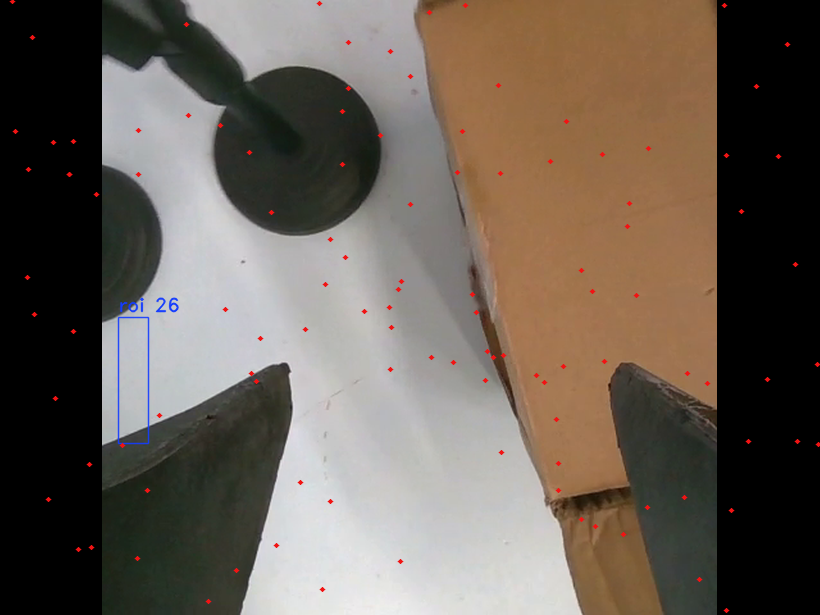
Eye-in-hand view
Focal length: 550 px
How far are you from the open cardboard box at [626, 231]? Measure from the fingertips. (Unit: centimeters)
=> 11 cm.
